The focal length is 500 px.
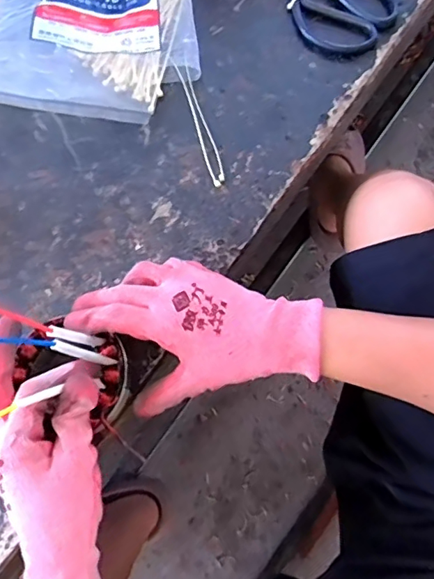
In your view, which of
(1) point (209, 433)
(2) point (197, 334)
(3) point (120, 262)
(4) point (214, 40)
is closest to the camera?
(2) point (197, 334)

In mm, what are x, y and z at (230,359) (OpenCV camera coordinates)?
(9, 46, 348)

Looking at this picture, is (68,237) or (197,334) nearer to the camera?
(197,334)

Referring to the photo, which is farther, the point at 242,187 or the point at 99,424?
the point at 242,187

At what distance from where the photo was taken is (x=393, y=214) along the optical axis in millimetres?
397

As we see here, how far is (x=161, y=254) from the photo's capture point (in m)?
0.424

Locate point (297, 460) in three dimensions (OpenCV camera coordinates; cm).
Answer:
(14.1, 29.1, 91.5)

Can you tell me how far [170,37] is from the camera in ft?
1.540

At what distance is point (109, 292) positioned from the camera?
0.379 m

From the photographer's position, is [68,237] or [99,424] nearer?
[99,424]

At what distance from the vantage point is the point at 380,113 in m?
0.908

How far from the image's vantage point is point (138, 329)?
1.160 ft

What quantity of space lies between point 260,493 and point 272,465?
0.162 feet

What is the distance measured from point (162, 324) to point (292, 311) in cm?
9.0

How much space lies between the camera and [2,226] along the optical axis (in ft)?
1.464

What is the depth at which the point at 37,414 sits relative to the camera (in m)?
0.335

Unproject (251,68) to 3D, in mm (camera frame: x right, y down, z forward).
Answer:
(34, -213, 463)

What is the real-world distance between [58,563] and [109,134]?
0.332 metres

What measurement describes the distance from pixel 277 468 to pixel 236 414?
11.2cm

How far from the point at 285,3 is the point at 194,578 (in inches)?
34.31

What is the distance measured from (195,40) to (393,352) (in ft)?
1.116

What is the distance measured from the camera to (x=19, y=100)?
1.351ft

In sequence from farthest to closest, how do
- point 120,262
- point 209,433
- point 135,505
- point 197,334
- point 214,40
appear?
point 209,433, point 135,505, point 214,40, point 120,262, point 197,334
